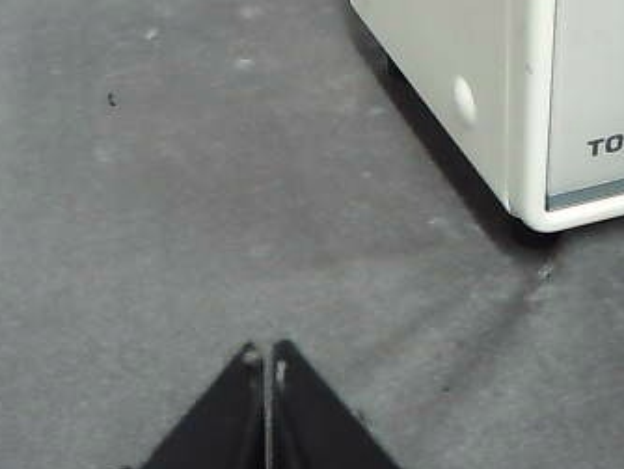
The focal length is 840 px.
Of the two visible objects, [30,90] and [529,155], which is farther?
[30,90]

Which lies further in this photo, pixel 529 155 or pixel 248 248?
pixel 248 248

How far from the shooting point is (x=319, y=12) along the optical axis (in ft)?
1.665

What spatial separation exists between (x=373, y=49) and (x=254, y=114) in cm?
8.6

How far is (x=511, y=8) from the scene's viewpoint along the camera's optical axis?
0.241 meters

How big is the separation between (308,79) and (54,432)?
0.238 m

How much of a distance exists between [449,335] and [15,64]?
339 mm

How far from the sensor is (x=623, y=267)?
11.92 inches

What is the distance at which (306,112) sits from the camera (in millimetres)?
414

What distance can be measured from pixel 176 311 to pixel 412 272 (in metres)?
0.087

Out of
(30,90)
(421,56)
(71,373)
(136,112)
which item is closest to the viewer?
(71,373)

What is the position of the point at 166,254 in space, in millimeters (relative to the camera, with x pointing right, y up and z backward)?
(-58, -8, -336)

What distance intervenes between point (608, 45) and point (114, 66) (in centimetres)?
31.2

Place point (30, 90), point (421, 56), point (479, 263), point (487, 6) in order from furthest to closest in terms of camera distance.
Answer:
1. point (30, 90)
2. point (421, 56)
3. point (479, 263)
4. point (487, 6)

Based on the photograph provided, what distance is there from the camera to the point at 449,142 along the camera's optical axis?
378 millimetres

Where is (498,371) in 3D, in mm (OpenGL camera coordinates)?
(58, -42, -271)

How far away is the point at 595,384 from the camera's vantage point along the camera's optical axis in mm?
264

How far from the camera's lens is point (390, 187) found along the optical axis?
356 mm

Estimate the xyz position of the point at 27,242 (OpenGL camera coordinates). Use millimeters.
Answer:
(-120, -4, -353)

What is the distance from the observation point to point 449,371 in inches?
10.76

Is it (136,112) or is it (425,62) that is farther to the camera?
(136,112)

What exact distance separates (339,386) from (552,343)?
0.226 ft

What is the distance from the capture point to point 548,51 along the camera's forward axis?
24.3cm
